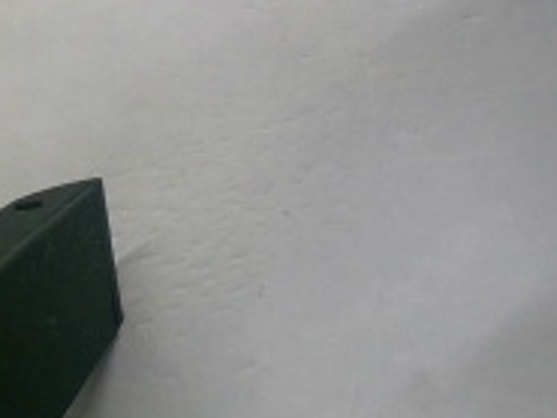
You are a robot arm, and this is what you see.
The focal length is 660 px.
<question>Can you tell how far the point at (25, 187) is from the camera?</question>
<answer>0.114 metres.</answer>
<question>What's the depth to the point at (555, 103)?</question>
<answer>0.115 metres.</answer>
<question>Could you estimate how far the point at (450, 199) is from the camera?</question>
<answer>0.107 metres.</answer>
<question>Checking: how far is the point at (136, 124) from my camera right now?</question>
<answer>0.118 metres.</answer>
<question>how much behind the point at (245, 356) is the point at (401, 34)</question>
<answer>0.027 metres.</answer>
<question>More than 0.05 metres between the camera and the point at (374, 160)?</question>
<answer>Yes.</answer>
